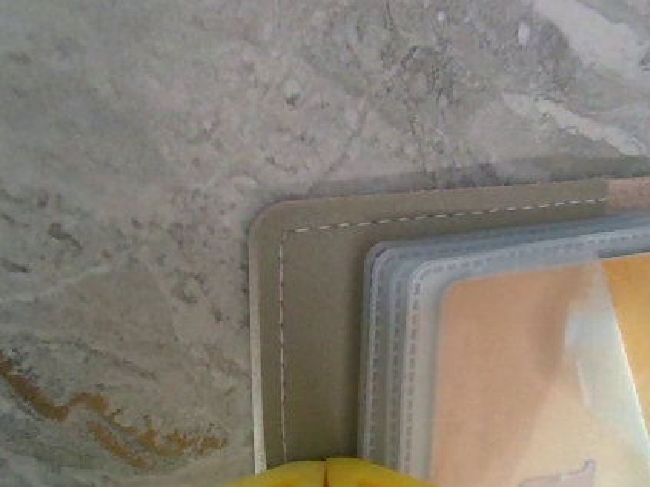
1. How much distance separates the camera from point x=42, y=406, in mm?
Around 72 millimeters.
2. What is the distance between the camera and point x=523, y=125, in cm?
Its depth is about 9.3 centimeters.
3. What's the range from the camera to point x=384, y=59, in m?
Roughly 0.080 meters.
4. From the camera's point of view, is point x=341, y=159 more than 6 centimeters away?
Yes
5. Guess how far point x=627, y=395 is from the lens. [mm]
I'd say 98 millimeters.
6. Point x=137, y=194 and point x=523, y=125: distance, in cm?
5.9 centimeters or so.
